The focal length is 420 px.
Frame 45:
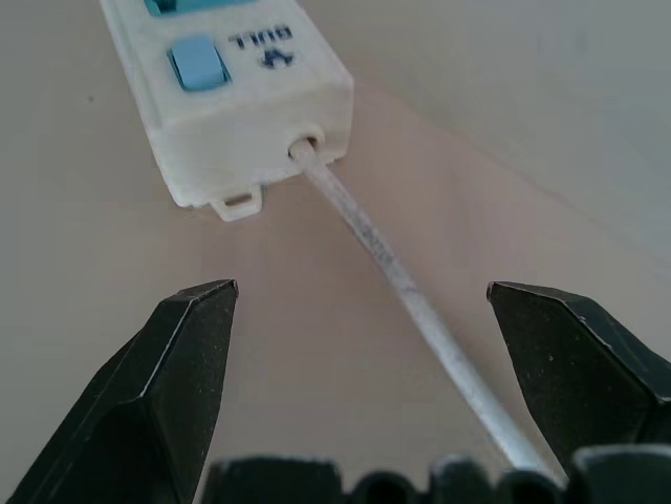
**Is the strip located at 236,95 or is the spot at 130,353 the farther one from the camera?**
the strip located at 236,95

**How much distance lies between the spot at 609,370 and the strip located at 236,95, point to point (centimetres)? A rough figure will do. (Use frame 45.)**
approximately 11cm

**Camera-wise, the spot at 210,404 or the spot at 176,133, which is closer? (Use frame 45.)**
the spot at 210,404

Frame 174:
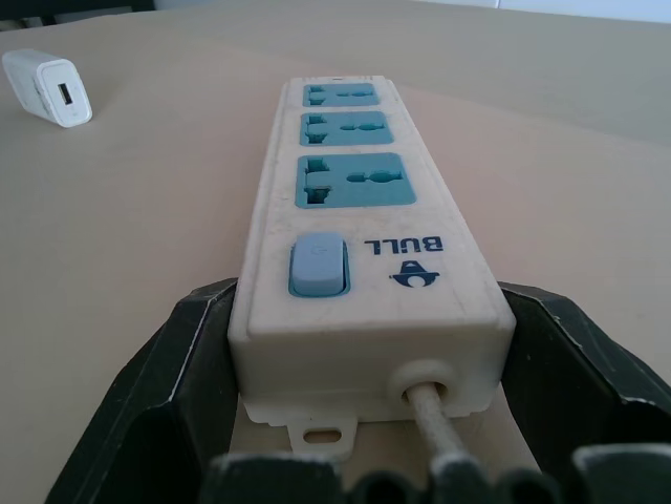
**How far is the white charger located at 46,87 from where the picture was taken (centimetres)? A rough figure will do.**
approximately 23cm

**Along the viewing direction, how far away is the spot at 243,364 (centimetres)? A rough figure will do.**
approximately 7cm

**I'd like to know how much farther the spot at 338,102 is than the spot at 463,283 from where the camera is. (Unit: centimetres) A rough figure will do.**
approximately 8cm

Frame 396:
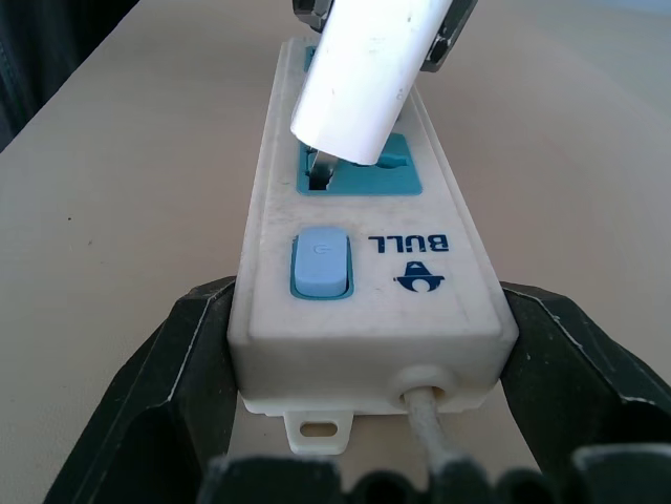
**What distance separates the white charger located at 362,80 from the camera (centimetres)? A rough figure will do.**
approximately 8cm

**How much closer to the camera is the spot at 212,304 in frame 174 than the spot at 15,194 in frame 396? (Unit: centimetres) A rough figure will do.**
8cm

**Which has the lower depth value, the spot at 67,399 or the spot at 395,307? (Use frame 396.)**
the spot at 395,307

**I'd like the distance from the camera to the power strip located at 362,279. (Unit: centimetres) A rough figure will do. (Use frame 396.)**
approximately 8cm

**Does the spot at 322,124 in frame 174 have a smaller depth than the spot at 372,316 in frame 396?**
nope

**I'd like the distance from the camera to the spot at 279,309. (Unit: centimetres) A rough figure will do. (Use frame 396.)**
approximately 8cm

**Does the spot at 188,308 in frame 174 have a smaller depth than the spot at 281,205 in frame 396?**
yep

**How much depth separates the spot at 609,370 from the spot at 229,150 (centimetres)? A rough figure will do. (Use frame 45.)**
approximately 7cm

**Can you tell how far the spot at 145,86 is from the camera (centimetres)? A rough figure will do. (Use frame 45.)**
approximately 12cm

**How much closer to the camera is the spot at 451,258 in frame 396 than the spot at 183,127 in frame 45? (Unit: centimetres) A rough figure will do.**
3cm

